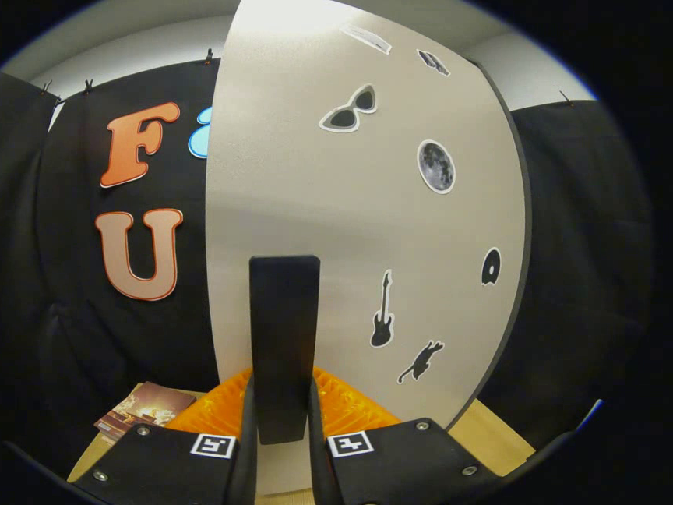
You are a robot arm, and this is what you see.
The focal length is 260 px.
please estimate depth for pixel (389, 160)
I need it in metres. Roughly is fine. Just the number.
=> 0.15
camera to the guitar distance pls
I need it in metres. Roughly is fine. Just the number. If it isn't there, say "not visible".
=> 0.16
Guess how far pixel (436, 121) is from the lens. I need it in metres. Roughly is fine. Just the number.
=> 0.16
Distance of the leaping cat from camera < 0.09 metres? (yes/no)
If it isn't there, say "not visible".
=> No.
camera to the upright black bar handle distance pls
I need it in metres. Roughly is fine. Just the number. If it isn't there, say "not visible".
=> 0.11
